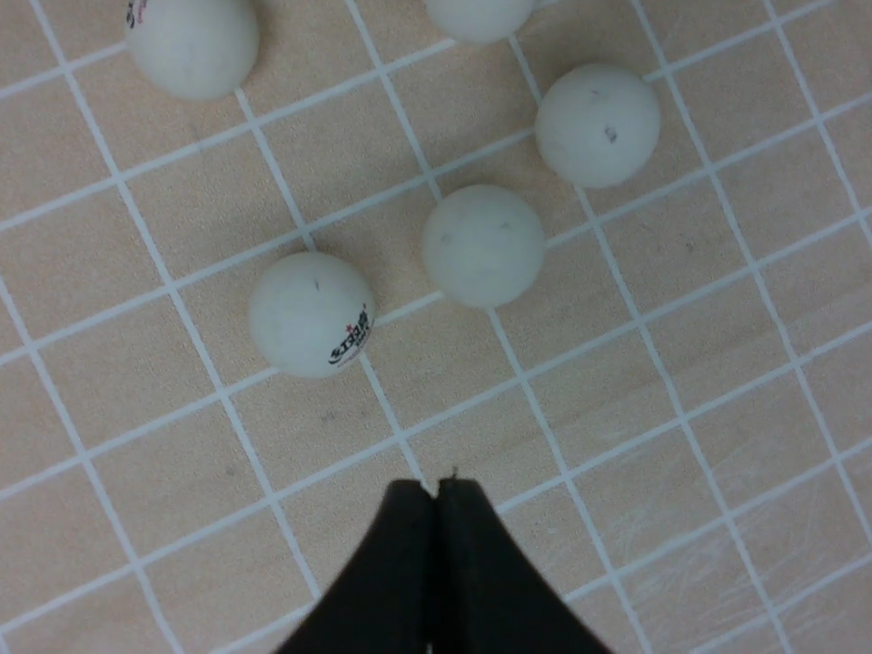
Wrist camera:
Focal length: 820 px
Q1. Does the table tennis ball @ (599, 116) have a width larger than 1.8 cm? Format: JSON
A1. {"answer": true}

